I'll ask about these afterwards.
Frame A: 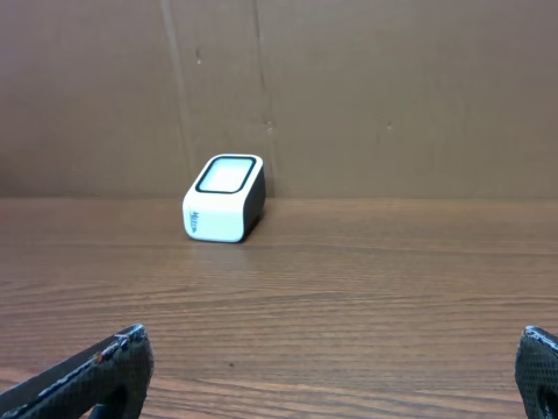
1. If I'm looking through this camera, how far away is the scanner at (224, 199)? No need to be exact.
Approximately 504 millimetres.
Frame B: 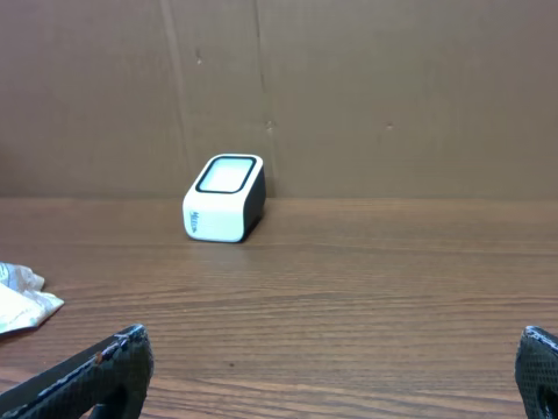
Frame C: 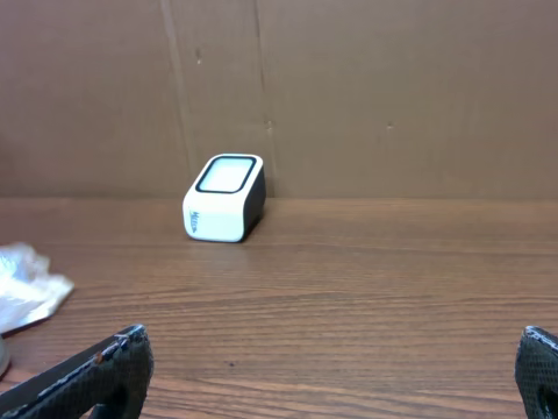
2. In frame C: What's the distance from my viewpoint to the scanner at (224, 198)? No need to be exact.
Approximately 500 millimetres.
